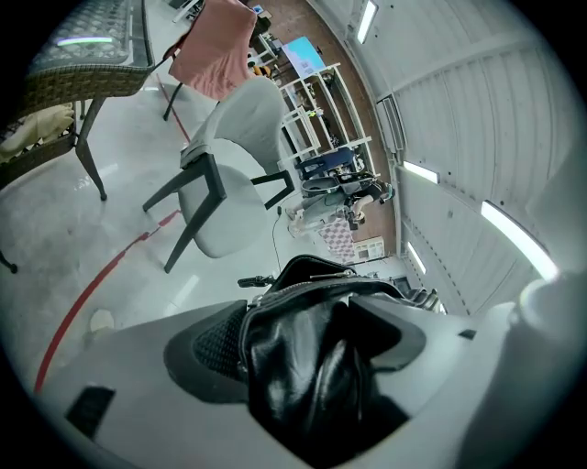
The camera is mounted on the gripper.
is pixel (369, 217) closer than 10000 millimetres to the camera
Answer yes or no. Yes
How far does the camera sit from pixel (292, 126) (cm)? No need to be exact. About 324 centimetres
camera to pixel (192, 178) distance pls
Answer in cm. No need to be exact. About 29 centimetres
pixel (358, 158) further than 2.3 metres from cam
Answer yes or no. Yes
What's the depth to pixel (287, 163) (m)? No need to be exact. About 2.72 metres
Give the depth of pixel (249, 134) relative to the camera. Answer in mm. About 496 millimetres
